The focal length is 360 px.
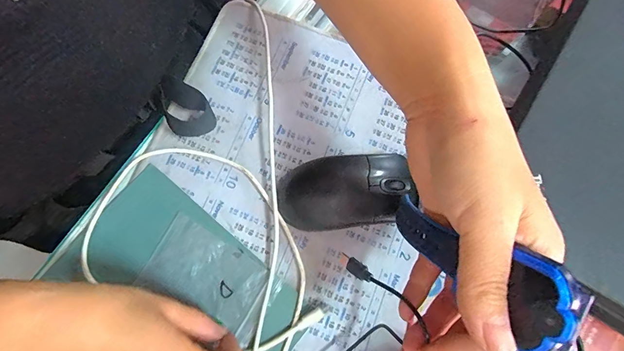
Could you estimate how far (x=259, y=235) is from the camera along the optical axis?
0.296 meters

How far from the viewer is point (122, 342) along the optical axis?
0.203m

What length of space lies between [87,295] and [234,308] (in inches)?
4.09

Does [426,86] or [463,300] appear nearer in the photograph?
[463,300]

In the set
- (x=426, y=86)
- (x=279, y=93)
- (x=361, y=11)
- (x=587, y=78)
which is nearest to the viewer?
(x=426, y=86)

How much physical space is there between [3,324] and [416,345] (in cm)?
21.6

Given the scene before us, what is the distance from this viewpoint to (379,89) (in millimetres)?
325

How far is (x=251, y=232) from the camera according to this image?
0.296m

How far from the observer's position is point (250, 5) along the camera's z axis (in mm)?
343

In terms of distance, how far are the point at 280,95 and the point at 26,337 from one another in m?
0.240

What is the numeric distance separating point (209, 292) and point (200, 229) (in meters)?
0.050

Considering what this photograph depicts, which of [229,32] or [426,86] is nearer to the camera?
[426,86]

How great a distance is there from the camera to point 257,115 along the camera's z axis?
32.0 centimetres

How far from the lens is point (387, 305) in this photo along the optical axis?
0.282 metres

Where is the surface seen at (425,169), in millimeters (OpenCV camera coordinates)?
(58, -3, 185)

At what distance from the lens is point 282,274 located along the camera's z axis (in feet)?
0.944

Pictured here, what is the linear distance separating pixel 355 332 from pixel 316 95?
7.88 inches

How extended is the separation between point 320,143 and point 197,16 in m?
0.167

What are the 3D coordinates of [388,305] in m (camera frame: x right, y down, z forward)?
(0.060, 0.102, 0.282)

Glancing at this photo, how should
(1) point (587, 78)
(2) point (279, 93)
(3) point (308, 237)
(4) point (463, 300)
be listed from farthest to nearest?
1. (1) point (587, 78)
2. (2) point (279, 93)
3. (3) point (308, 237)
4. (4) point (463, 300)

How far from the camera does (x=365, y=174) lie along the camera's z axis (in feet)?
0.914

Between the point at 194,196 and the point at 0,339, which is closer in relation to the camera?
the point at 0,339

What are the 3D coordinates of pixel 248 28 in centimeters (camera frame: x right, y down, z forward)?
(-6.0, -13.8, 33.9)
